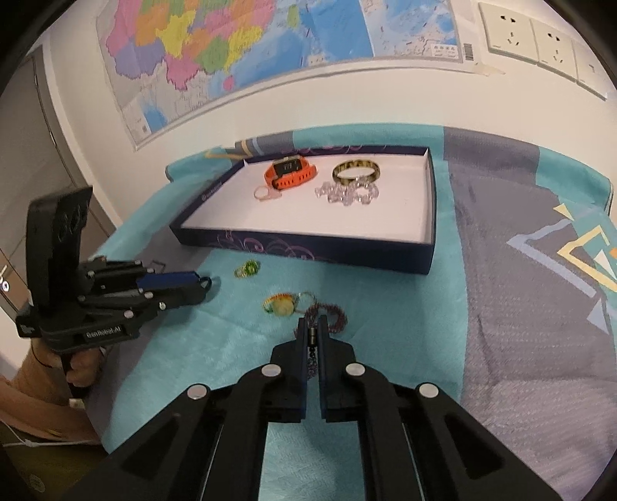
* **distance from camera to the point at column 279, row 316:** 17.2 cm.
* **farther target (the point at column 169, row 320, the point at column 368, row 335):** The point at column 169, row 320.
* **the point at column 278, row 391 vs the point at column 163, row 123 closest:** The point at column 278, row 391.
